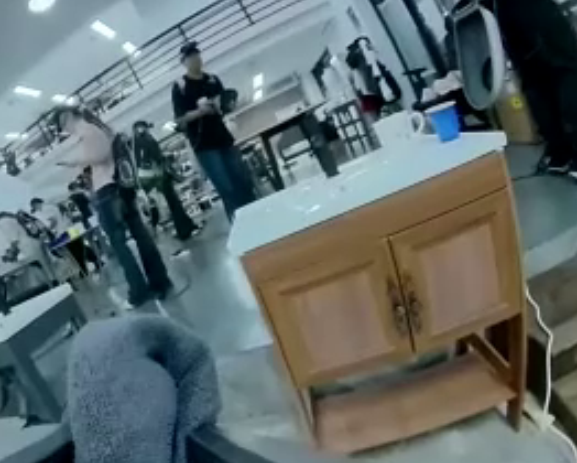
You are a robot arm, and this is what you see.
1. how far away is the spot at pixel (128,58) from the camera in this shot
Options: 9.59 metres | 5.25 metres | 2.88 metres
5.25 metres
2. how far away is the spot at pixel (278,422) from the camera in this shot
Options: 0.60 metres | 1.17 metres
1.17 metres
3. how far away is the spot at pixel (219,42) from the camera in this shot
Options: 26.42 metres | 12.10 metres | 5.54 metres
5.54 metres
